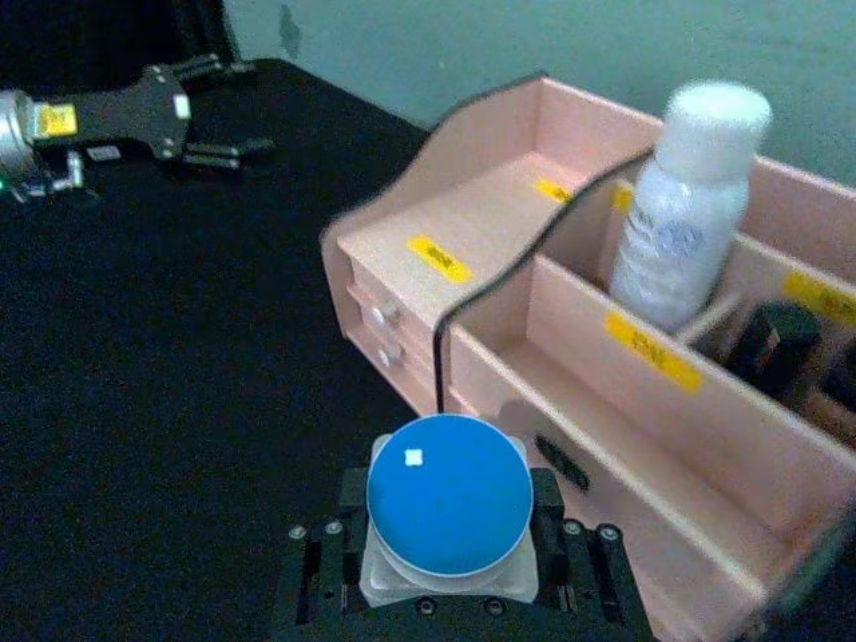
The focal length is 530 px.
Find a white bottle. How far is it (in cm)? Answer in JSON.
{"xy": [690, 199], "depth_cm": 20.5}
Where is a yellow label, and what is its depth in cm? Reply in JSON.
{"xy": [622, 331], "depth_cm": 24.2}
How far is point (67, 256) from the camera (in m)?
0.480
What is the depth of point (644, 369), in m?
0.242
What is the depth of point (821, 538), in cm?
17.0
